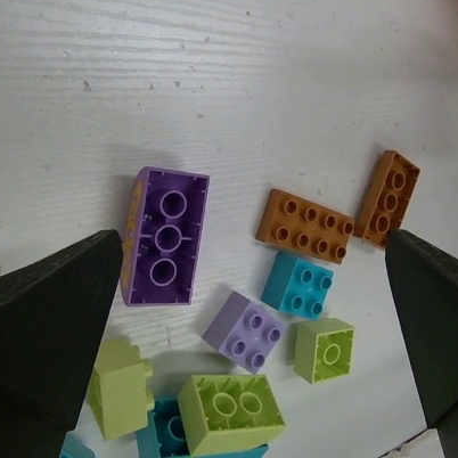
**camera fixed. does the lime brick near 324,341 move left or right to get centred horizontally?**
left

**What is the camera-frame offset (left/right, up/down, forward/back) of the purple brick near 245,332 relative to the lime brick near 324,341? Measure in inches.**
left 1.9 inches, up 0.7 inches, back 1.5 inches

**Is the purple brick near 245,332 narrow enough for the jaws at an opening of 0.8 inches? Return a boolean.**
false

